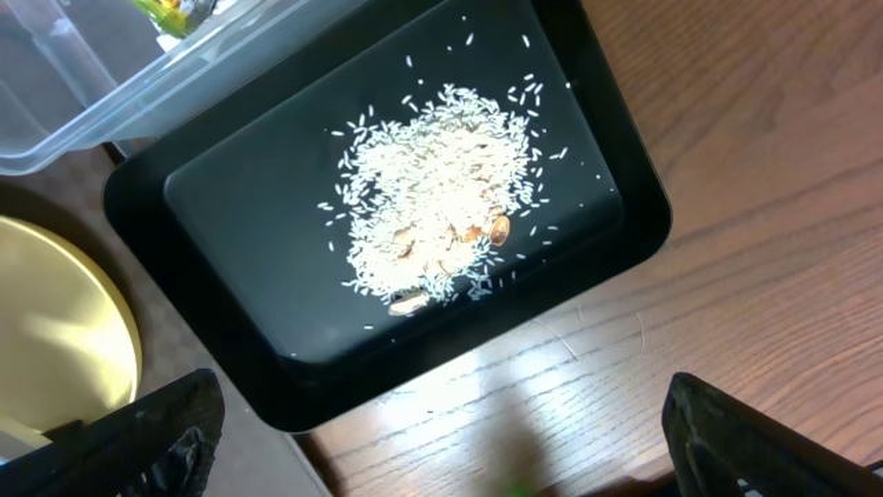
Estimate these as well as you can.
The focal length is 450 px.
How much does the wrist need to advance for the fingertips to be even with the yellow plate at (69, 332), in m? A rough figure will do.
Approx. 0.17m.
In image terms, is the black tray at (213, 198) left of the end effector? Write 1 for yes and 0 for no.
1
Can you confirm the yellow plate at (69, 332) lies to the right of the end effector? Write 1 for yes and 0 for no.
0
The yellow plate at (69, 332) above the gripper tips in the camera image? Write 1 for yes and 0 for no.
1.
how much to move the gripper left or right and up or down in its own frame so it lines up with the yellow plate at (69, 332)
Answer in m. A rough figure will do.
Go 0.25m left and 0.11m down.
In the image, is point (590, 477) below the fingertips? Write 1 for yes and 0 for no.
1.
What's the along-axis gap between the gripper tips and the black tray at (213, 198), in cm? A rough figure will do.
The black tray at (213, 198): 19cm.
